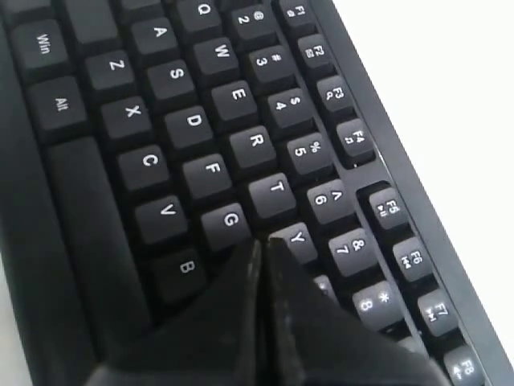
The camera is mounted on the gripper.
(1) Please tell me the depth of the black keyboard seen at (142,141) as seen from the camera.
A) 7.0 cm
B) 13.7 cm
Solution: B) 13.7 cm
